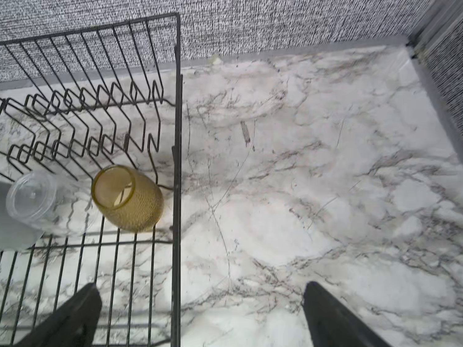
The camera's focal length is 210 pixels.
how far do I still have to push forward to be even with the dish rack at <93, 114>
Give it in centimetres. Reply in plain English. Measured along the approach axis, the fingertips are short of the dish rack at <93, 114> by 35.7 centimetres.
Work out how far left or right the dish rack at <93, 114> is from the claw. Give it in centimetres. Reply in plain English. Taken left-right from the claw, the dish rack at <93, 114> is located 21.9 centimetres to the left.
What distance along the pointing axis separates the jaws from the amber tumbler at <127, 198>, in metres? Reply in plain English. The amber tumbler at <127, 198> lies ahead of the gripper tips, along the gripper axis, by 0.123 metres.
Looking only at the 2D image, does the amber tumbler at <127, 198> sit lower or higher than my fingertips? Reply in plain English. In the 2D image, the amber tumbler at <127, 198> appears higher than the fingertips.
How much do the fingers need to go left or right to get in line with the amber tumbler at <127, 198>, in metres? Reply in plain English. Centering the tool tip on the amber tumbler at <127, 198> calls for a sideways translation of 0.079 metres to the left.
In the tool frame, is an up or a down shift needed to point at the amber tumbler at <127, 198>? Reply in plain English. To aim directly at the amber tumbler at <127, 198>, the end effector must shift, in its own frame, down.
